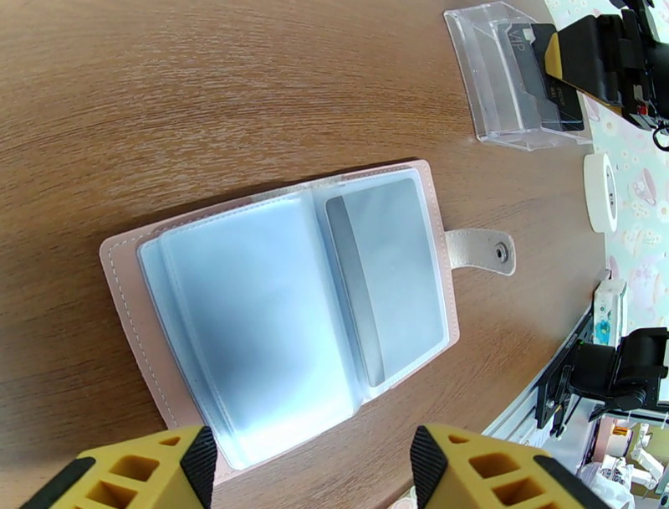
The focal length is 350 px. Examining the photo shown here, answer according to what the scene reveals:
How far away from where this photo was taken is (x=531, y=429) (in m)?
0.279

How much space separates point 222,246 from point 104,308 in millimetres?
47

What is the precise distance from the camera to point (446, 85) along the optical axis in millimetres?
188

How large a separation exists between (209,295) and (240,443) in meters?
0.058

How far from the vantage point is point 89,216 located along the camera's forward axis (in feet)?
0.323

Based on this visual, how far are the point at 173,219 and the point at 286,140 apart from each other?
55mm

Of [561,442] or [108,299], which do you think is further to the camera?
[561,442]

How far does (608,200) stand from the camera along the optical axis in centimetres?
33.4

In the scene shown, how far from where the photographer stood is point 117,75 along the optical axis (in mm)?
98

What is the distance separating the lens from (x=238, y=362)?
116mm

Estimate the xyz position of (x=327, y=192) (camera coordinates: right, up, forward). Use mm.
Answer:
(4, 27, 135)

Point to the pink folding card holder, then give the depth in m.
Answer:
(285, 301), 0.124 m

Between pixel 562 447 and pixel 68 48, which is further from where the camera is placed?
pixel 562 447

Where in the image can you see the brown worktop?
(166, 84)

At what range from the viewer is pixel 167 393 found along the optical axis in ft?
0.360

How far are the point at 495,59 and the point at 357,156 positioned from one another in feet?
0.547

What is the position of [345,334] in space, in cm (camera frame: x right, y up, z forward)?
(1.2, -2.8, 14.0)

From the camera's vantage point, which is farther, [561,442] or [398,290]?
[561,442]

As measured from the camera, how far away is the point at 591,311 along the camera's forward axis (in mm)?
384
